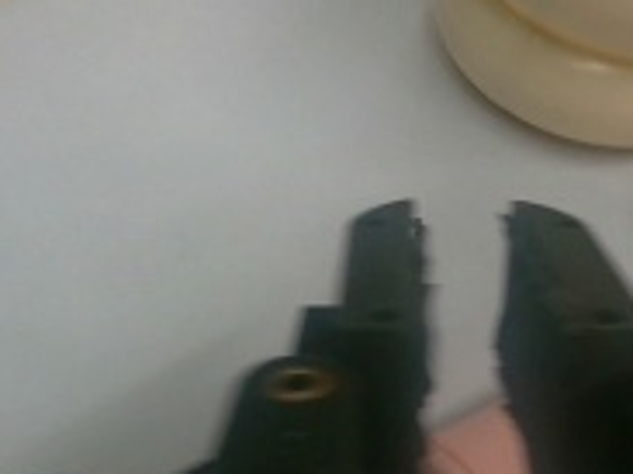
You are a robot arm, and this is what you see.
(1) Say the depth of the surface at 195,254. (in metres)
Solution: The surface at 195,254 sits about 0.188 m away.
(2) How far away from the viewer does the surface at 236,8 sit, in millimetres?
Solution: The surface at 236,8 sits about 242 mm away.
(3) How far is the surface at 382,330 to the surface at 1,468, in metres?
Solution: Best guess: 0.110 m.
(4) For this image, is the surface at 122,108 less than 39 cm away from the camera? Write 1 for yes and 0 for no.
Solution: 1
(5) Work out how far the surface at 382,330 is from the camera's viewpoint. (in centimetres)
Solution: 8.0 cm or so.
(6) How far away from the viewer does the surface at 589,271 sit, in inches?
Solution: Depth: 3.5 in.
